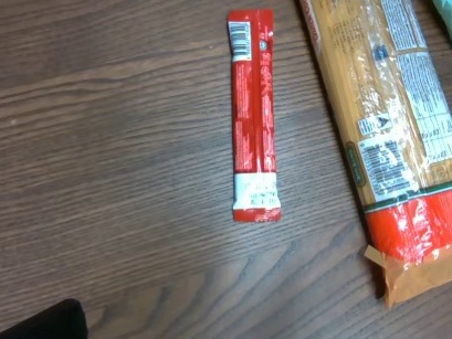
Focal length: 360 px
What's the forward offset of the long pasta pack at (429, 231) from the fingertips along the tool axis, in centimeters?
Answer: Approx. 13.8 centimeters.
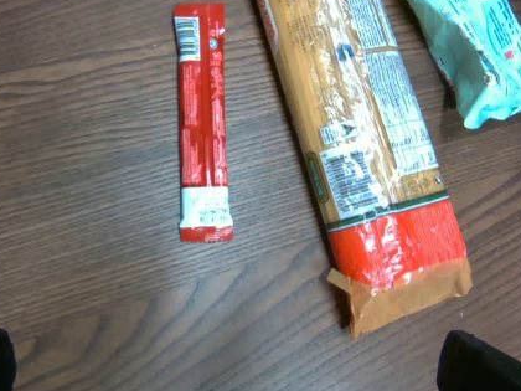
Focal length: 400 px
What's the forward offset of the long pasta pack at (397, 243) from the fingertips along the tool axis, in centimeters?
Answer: Approx. 14.1 centimeters.
